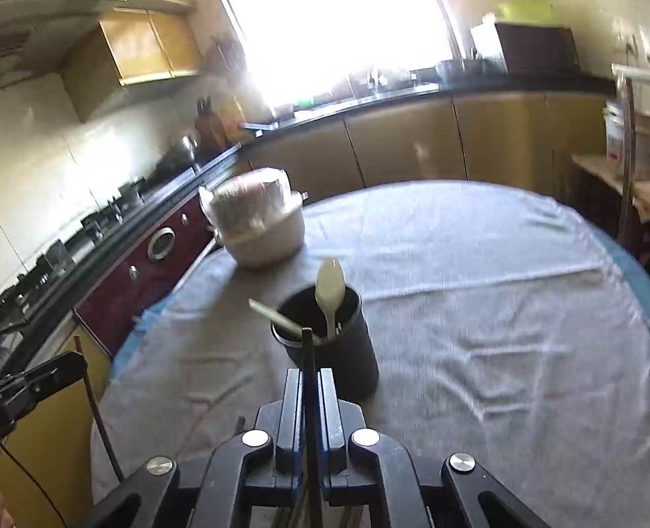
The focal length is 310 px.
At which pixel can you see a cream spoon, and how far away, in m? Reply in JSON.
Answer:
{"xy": [330, 294], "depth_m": 0.284}

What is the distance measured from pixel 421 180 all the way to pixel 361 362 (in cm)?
107.6

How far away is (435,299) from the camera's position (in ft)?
1.228

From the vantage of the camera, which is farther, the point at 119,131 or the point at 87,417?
the point at 119,131

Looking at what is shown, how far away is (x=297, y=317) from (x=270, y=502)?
0.230 m

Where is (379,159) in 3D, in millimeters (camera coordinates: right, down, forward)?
(217, -415, 1165)

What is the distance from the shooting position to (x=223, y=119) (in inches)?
62.54

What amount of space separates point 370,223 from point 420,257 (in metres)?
0.167

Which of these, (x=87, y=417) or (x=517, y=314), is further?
(x=87, y=417)

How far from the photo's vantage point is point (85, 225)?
819 mm

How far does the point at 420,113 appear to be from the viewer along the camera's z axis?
1.039 meters

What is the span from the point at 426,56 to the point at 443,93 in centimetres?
71.5

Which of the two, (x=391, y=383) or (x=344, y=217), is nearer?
(x=391, y=383)

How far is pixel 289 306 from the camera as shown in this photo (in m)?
0.289

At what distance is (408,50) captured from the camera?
1.410 metres

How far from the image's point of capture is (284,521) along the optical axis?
0.642 ft

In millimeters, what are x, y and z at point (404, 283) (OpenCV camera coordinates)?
(109, 26, 418)

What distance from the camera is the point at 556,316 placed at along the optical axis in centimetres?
28.1
